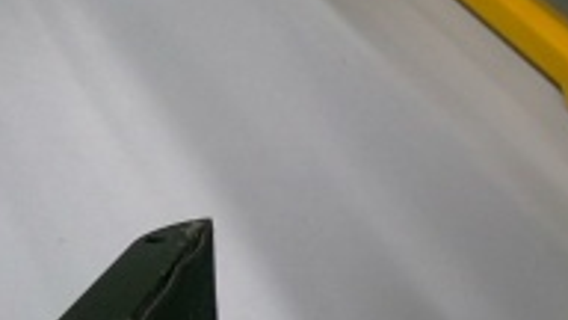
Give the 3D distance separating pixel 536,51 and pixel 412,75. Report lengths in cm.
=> 4.8 cm
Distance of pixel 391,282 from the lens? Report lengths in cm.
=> 21.2 cm
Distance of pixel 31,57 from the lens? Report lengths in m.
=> 0.311 m
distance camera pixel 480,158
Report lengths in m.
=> 0.231 m
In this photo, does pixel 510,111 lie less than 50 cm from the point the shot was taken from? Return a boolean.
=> true
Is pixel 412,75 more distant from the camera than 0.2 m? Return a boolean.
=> true
